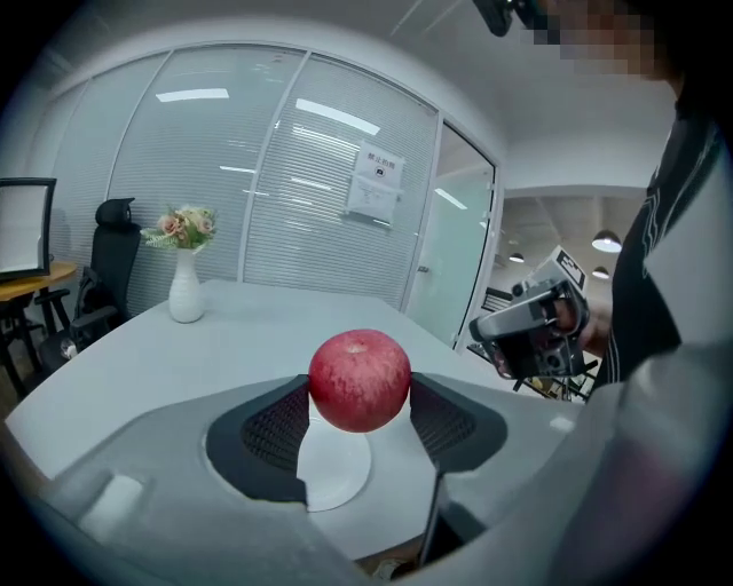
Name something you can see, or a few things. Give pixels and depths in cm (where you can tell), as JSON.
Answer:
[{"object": "plate", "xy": [336, 467]}, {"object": "apple", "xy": [360, 379], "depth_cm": 8.8}]

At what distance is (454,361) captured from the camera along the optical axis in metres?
0.479

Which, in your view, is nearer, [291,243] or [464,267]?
[291,243]

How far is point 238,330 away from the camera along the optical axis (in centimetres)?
40.5

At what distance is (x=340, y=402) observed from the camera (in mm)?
85

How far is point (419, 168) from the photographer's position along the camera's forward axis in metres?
1.086

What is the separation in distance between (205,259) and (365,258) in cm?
95.5

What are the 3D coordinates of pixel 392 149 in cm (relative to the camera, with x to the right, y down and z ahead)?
(19.1, -96.2, 97.6)

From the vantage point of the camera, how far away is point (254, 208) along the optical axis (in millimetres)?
790

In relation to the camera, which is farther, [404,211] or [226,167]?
[404,211]

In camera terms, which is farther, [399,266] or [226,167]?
[399,266]

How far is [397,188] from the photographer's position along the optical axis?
1056mm

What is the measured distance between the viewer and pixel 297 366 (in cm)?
33.6

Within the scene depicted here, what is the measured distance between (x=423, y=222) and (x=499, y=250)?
4.278 m

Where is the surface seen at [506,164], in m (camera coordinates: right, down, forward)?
(1.711, -1.520, 1.439)

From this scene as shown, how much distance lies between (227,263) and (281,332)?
0.673 meters

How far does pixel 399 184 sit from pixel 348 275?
0.706m

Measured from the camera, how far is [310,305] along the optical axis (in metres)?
0.736
